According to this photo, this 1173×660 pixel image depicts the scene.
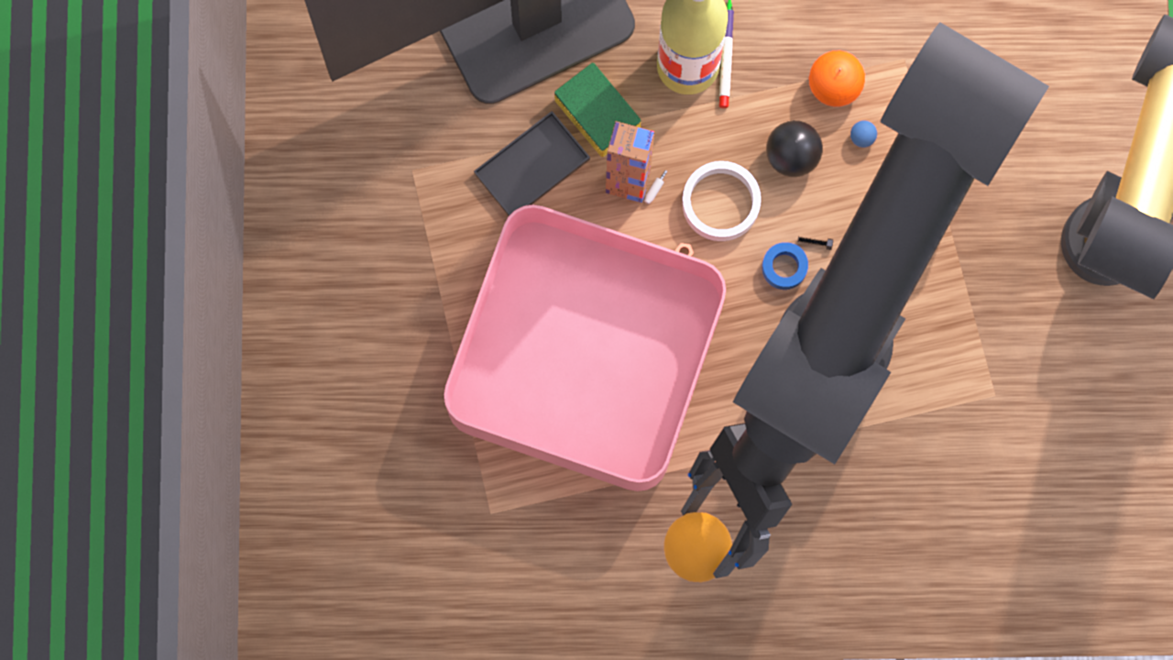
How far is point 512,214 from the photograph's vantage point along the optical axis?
3.01m

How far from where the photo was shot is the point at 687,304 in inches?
120.55

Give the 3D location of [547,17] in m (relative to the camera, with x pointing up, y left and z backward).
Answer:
(0.374, 0.047, -3.081)

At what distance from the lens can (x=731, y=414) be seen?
3.04m

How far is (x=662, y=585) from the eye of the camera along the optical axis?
9.843 ft

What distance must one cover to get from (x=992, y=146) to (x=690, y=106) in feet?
2.89

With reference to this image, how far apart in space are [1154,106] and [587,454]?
76.5 centimetres

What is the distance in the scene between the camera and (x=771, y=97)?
10.222 feet

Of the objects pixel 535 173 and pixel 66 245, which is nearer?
pixel 535 173

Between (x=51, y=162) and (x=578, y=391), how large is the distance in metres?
1.20

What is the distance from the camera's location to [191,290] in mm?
2662

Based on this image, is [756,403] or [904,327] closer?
[756,403]

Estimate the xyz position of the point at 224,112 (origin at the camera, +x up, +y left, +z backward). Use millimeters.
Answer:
(248, 413, -2931)

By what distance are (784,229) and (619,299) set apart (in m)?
0.22

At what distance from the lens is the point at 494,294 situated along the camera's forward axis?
306.4 cm

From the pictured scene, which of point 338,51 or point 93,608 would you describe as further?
point 93,608

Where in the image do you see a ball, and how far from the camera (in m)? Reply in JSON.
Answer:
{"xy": [863, 134], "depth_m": 3.074}

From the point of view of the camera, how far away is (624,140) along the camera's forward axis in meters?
2.91
